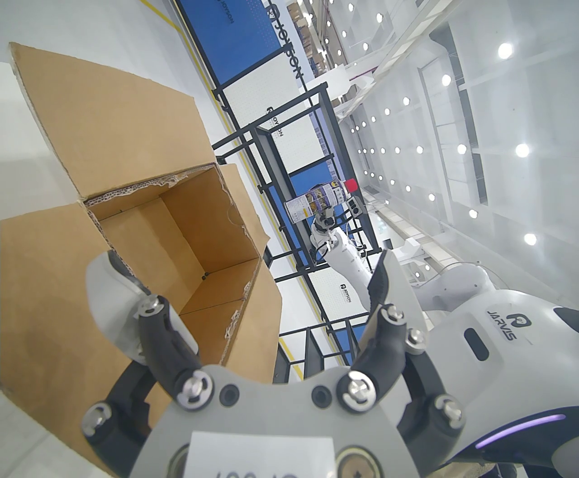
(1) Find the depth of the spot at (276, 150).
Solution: 131.6 centimeters
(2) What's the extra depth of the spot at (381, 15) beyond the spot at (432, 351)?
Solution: 316.0 centimeters
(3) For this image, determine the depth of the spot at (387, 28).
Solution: 366.3 centimeters
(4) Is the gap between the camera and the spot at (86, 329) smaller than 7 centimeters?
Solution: No
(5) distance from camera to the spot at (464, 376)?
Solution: 34.4 centimeters
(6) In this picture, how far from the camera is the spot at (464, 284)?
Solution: 48.0 centimeters
